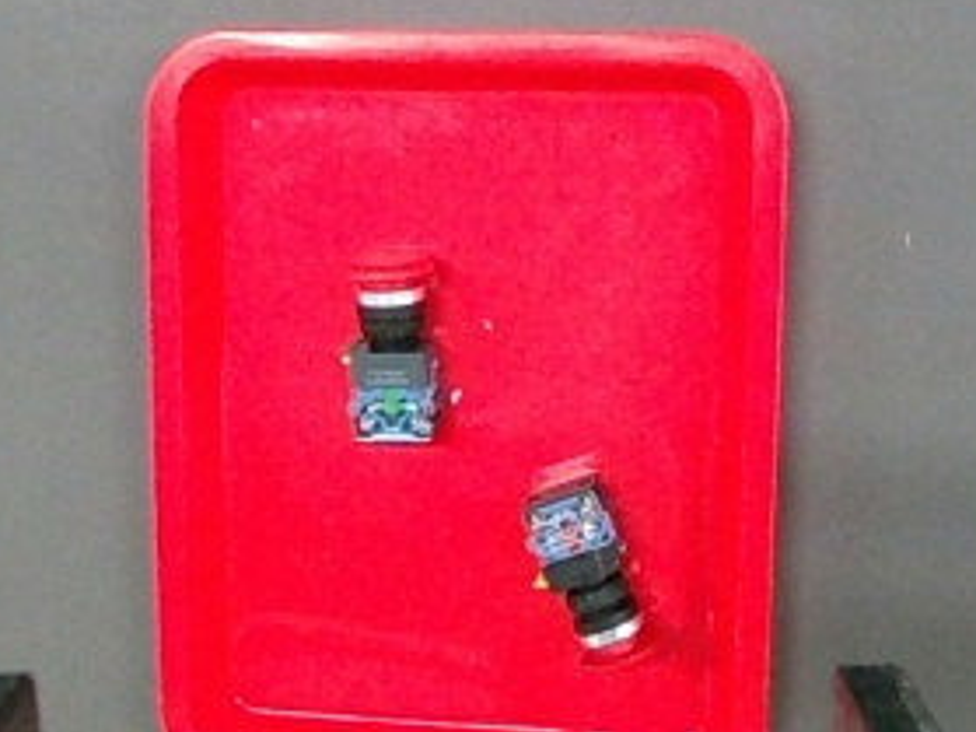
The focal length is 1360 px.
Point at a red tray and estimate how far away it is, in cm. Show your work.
Pixel: (365, 642)
Opposite edges: (155, 427), (774, 427)
Apparent size = 774 - 155 = 619 px
Physical size: about 26.9 cm
Distance = focal length * physical size / apparent size = 1360 * 26.9 / 619 = 59.1 cm
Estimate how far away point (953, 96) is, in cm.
55.7
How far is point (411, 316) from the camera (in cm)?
56.7
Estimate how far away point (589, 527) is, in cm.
56.8
